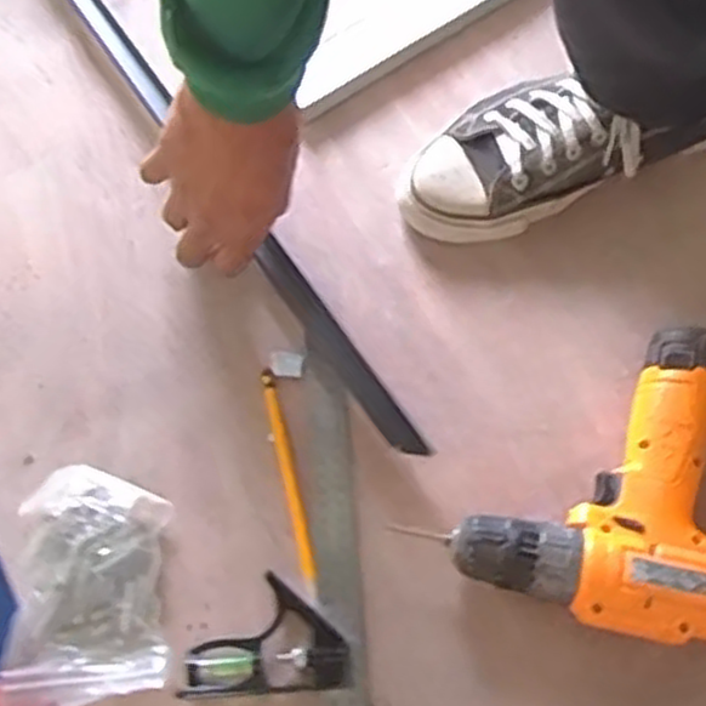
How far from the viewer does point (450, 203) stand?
2.103 feet

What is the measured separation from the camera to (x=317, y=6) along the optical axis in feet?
1.470

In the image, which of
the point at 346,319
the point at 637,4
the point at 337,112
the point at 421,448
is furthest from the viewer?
the point at 337,112

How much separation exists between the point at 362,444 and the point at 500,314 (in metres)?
0.141

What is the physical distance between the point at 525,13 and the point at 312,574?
19.77 inches

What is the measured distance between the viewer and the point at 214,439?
586 millimetres

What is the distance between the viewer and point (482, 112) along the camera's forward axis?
2.197 feet

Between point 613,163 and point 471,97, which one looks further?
point 471,97

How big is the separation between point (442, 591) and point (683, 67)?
0.357 m

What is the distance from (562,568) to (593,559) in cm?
2.0

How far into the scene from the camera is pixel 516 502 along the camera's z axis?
0.563 metres

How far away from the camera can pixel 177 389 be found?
0.599 meters

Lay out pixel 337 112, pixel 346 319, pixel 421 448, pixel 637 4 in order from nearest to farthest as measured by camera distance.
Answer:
1. pixel 637 4
2. pixel 421 448
3. pixel 346 319
4. pixel 337 112

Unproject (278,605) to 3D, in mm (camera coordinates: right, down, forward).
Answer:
(-45, 151, 527)

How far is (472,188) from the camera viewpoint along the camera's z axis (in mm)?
646

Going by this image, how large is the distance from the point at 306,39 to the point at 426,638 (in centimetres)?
34.5

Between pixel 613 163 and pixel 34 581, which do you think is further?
pixel 613 163

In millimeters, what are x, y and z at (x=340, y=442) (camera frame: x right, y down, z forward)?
(-8, 59, 585)

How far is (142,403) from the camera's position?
59.2 cm

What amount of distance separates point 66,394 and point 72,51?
1.001 ft

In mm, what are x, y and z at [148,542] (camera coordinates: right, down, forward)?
(-124, 115, 538)

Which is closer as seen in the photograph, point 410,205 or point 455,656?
point 455,656

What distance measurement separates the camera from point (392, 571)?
0.544 m
